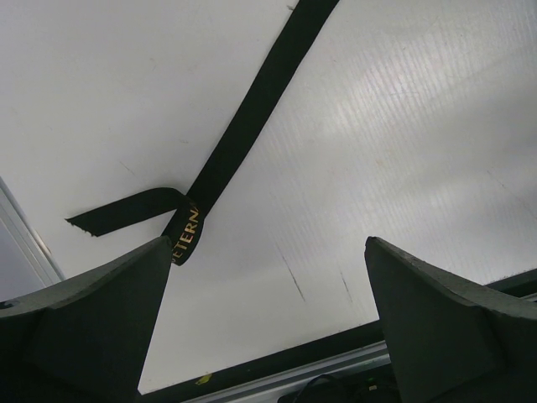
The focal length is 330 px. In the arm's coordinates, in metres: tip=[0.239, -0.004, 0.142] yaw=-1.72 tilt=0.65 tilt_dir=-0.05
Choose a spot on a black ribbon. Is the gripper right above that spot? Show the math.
Black ribbon: pixel (310, 14)
Going straight down, the gripper lands at: (280, 190)
Error right in the picture ≈ 0.022 m
Error up in the picture ≈ 0.131 m
Picture right, in the arm's axes = (cos(yaw), sin(yaw)) = (cos(-1.72), sin(-1.72)) = (-0.149, -0.989)
Picture up, in the arm's axes = (-sin(yaw), cos(yaw)) = (0.989, -0.149)
Move = error right * picture right + error up * picture up = 0.022 * (-0.149, -0.989) + 0.131 * (0.989, -0.149) = (0.126, -0.041) m
New position = tip + move = (0.239, -0.004) + (0.126, -0.041) = (0.365, -0.045) m
Distance to move = sqrt(0.126^2 + (-0.041)^2) = 0.133 m
Lined up (within 0.02 m)? 0.133 >= 0.02, so no
